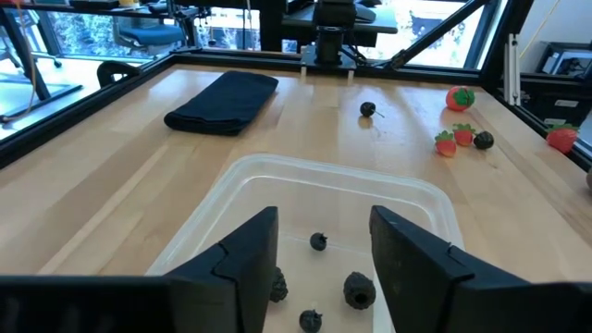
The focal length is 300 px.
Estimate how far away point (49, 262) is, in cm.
24.4
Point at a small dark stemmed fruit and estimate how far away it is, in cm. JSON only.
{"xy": [484, 138], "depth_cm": 44.1}
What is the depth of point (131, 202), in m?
0.308
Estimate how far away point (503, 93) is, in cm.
66.4
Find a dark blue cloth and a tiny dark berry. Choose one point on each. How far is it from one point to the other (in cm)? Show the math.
Dark blue cloth: pixel (220, 111), depth ≈ 46.1 cm
Tiny dark berry: pixel (278, 294), depth ≈ 21.8 cm
Offset across the image ≈ 21.0 cm
Depth offset = 46.1 - 21.8 = 24.3 cm
Total distance = sqrt(offset across the image^2 + depth offset^2) = sqrt(21.0^2 + 24.3^2) = 32.1 cm
